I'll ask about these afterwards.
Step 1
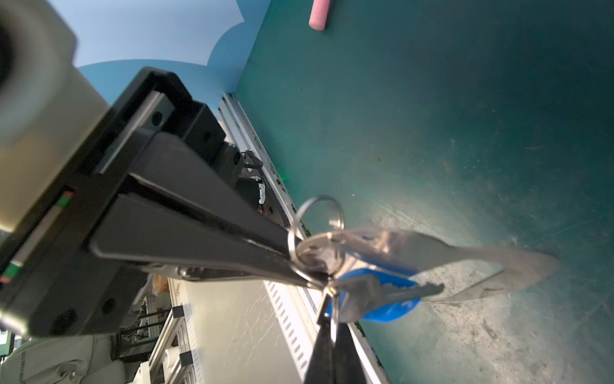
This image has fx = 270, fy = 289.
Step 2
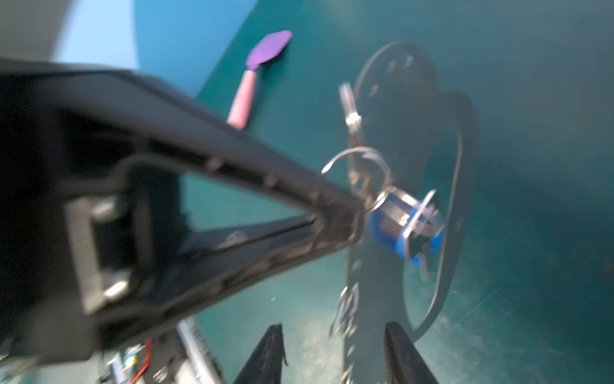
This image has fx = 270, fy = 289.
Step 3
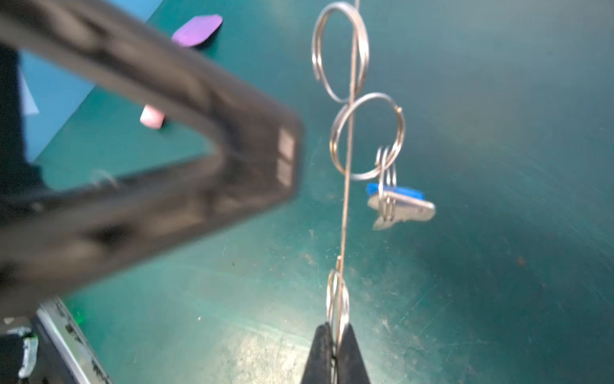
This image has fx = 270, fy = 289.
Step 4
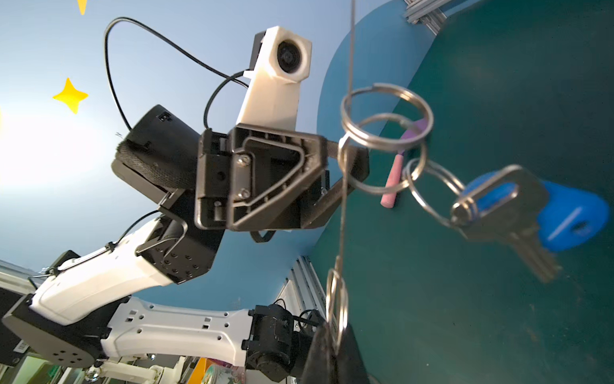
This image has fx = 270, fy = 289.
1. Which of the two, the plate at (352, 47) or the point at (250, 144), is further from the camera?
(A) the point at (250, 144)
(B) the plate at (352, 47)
(B)
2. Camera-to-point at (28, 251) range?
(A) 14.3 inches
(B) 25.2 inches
(B)
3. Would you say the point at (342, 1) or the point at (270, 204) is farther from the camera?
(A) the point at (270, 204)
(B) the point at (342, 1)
(B)
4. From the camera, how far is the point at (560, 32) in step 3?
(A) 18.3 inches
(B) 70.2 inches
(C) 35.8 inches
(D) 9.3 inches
(D)
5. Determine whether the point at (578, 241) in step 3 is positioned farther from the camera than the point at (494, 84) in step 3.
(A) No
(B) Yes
(A)
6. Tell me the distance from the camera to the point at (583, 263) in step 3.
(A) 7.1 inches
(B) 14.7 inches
(A)
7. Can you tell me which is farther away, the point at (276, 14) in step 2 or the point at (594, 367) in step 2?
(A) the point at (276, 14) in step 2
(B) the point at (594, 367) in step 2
(A)
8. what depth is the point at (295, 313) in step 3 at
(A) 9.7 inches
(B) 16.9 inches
(A)
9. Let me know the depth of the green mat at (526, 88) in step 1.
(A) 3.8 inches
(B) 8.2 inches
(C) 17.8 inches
(B)
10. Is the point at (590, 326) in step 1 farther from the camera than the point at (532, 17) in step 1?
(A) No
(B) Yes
(A)
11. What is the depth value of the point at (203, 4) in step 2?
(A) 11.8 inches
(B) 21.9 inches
(B)
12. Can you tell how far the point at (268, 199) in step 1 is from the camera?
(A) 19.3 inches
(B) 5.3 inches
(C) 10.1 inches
(A)
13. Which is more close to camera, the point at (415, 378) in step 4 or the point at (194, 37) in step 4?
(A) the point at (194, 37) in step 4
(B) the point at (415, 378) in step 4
(B)
